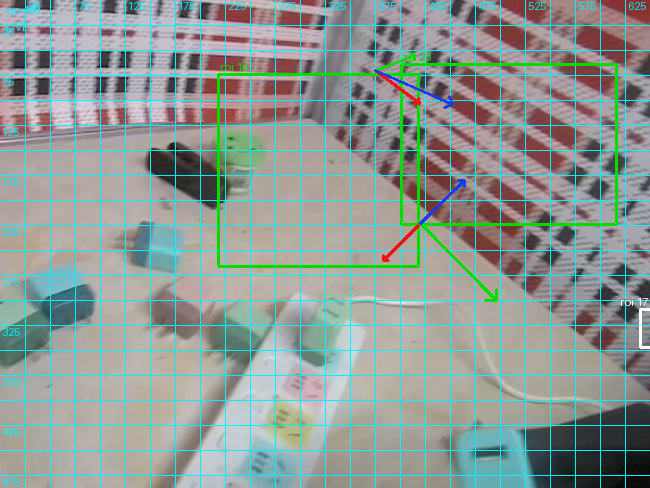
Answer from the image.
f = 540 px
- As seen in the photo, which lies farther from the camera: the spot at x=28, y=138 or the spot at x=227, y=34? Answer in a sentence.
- The spot at x=227, y=34 lies farther out.
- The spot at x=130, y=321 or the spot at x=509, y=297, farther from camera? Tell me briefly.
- Farther: the spot at x=509, y=297
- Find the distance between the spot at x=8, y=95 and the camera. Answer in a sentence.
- I'd say 635 millimetres.
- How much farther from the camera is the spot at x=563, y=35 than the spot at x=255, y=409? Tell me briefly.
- 329 millimetres farther.
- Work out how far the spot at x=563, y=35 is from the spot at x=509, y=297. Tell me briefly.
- 309 millimetres or so.
